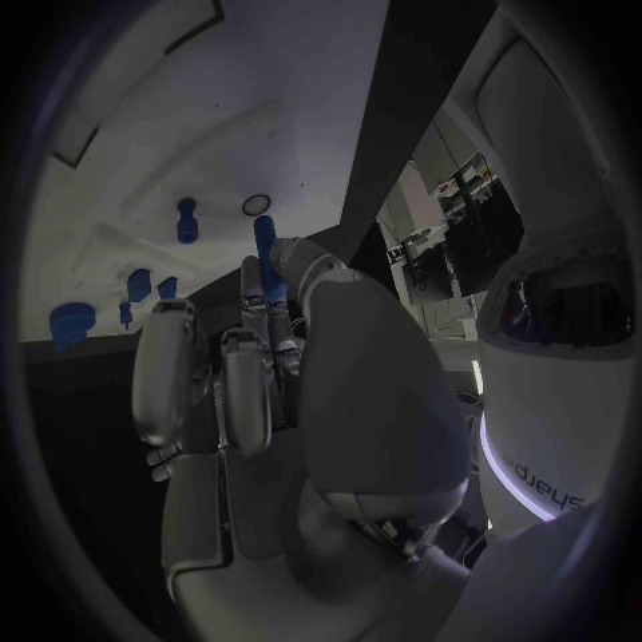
farther one between the point at (x=335, y=143) and the point at (x=193, y=272) ... The point at (x=193, y=272)
nearer item, the point at (x=210, y=181) vs the point at (x=245, y=244) ... The point at (x=210, y=181)
distant one of the point at (x=248, y=246), the point at (x=301, y=183) ... The point at (x=248, y=246)
real distance the point at (x=245, y=244) to the point at (x=301, y=183) ... 0.079 m
